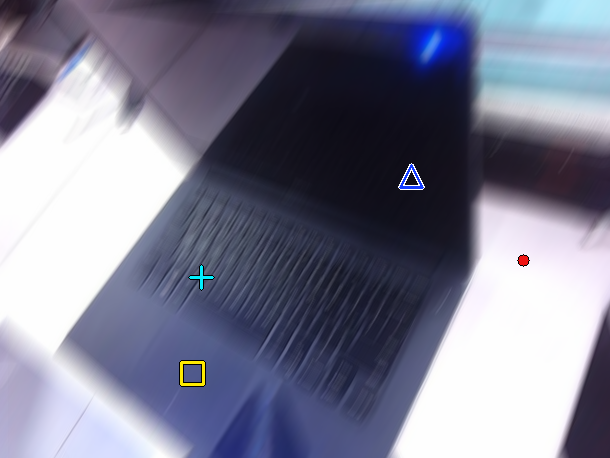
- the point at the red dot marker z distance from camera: 34.3cm
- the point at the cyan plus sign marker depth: 41.8cm
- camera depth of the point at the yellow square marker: 37.0cm
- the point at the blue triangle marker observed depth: 26.3cm
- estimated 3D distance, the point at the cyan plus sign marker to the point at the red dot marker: 28.4cm
